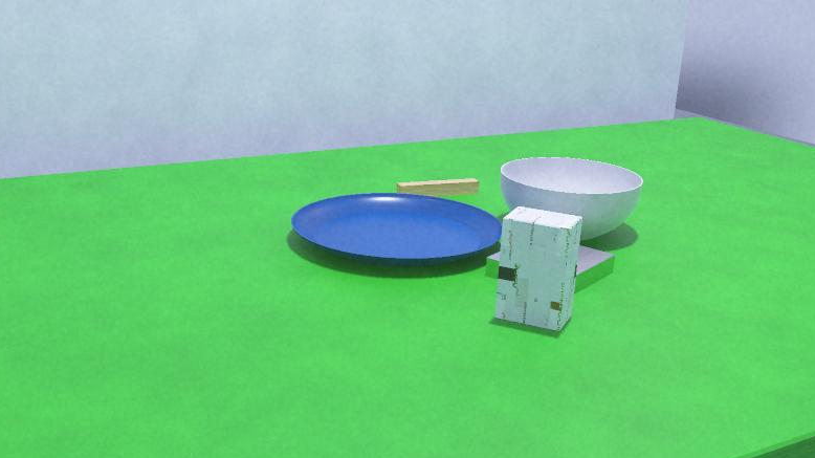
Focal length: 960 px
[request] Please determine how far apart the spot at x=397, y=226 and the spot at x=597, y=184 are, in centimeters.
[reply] 20.8
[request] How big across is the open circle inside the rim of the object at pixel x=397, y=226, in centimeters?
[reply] 18.2
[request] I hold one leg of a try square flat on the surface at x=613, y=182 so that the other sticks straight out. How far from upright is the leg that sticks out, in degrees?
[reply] 78
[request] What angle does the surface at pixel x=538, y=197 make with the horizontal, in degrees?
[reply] 86
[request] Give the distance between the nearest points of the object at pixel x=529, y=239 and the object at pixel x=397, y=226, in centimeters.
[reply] 6.6
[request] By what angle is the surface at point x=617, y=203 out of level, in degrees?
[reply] 84
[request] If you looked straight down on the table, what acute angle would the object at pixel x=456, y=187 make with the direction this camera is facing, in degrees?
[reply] 68
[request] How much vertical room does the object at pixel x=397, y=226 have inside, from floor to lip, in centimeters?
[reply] 1.3
